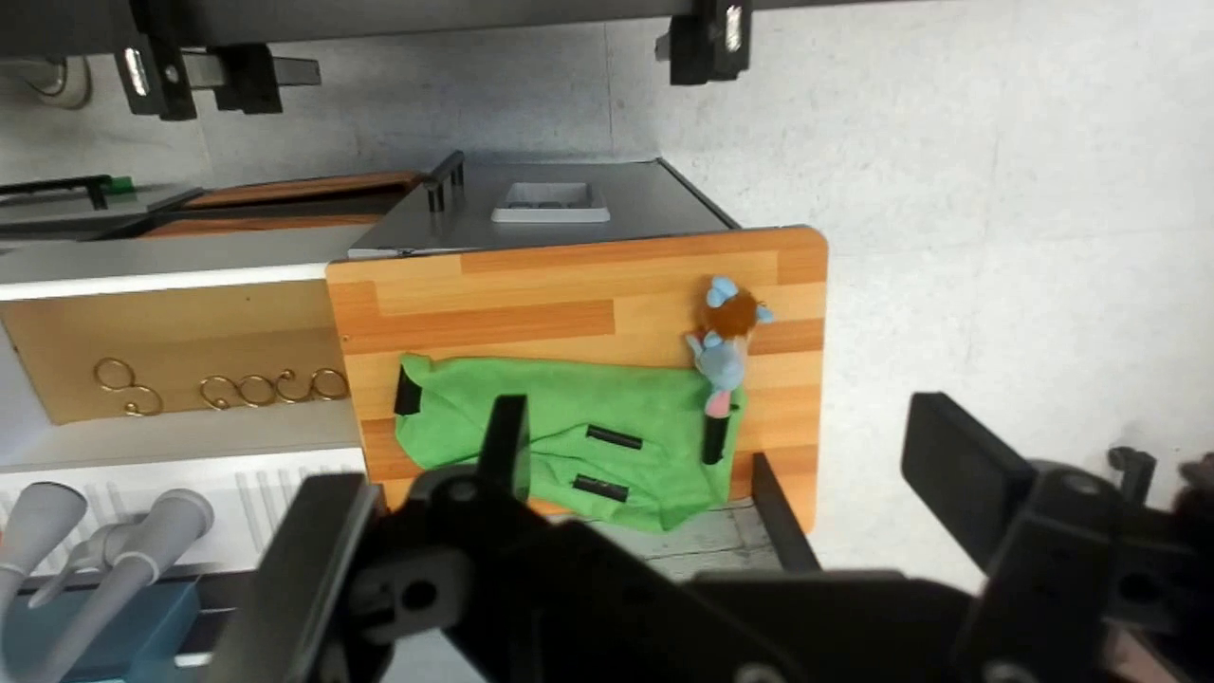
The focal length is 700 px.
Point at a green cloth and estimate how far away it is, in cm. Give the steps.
Pixel: (642, 401)
Edges: (563, 505), (574, 364)
Size in pixels = √((574 − 563)² + (505 − 364)²) = 141 px
Physical size ≈ 12.4 cm
Distance from the camera = focal length × physical size / size in pixels = 700 × 12.4 / 141 = 61.6 cm
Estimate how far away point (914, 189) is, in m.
1.048
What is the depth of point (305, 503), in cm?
10.7
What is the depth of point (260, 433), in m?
0.641
